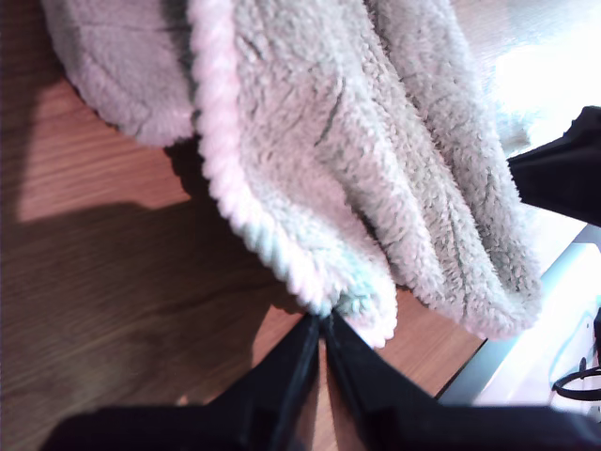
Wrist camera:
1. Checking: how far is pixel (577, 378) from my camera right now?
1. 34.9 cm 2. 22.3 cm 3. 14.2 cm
1. 34.9 cm
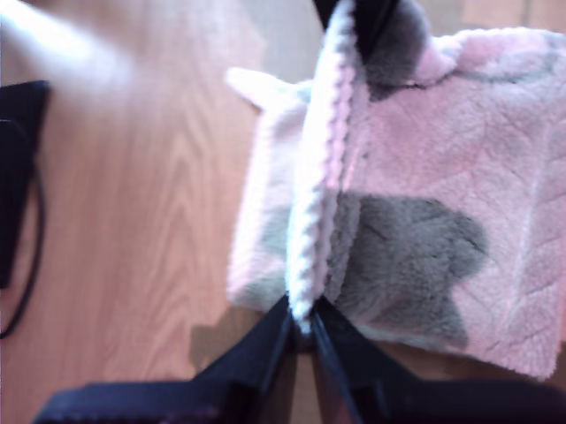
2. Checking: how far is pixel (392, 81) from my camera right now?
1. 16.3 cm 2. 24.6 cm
1. 16.3 cm
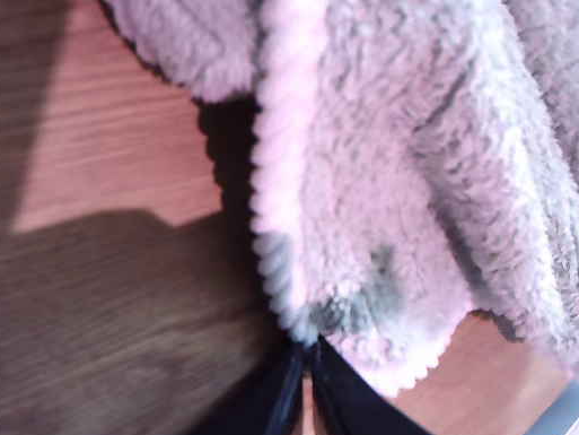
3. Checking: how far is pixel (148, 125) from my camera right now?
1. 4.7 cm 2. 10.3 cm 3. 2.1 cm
2. 10.3 cm
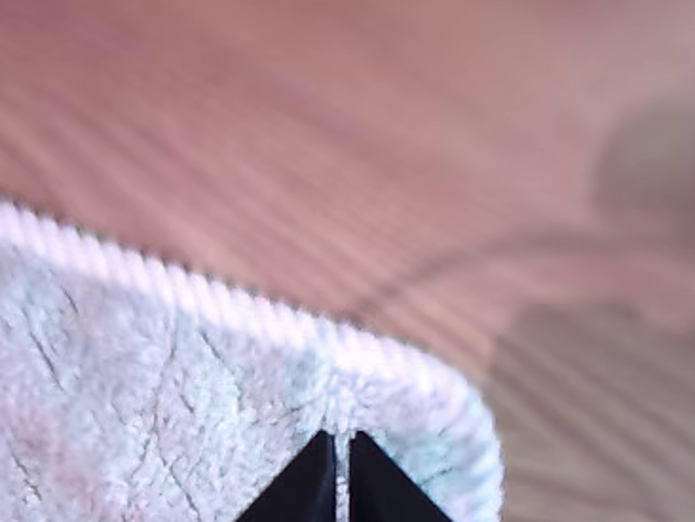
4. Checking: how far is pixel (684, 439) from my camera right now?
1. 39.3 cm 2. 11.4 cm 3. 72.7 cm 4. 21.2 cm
4. 21.2 cm
